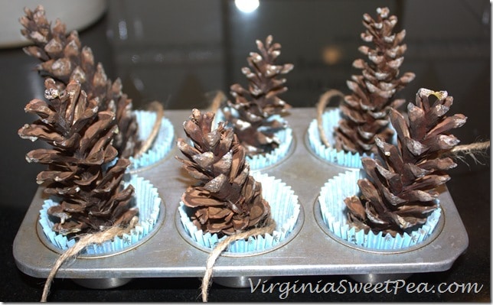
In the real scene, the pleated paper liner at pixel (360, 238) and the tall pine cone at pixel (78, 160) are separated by 6.5 inches, point to point.
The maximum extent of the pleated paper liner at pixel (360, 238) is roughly 2.7 inches.
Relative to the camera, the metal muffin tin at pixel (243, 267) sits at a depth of 19.5 inches.
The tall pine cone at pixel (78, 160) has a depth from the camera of 18.9 inches.
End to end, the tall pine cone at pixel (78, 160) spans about 3.5 inches.
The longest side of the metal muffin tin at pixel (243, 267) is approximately 10.1 inches.
